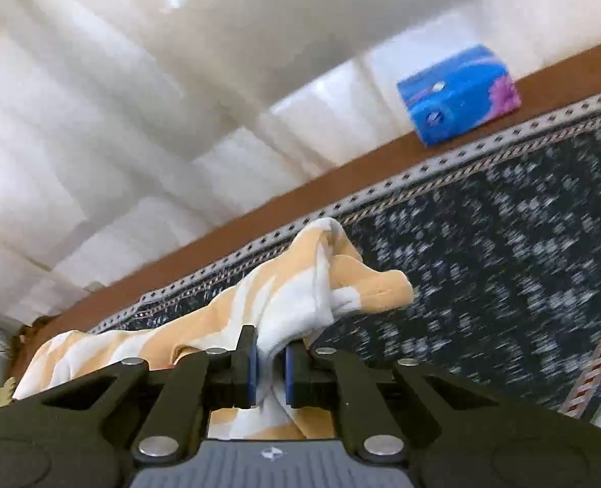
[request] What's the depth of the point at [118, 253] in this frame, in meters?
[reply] 0.707 meters
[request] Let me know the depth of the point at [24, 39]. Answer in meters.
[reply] 0.383 meters
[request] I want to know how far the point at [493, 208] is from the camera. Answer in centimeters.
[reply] 31.4 centimeters
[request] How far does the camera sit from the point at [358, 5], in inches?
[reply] 15.0 inches
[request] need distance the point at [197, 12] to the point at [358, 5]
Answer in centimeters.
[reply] 19.1 centimeters
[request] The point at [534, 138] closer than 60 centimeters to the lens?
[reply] yes
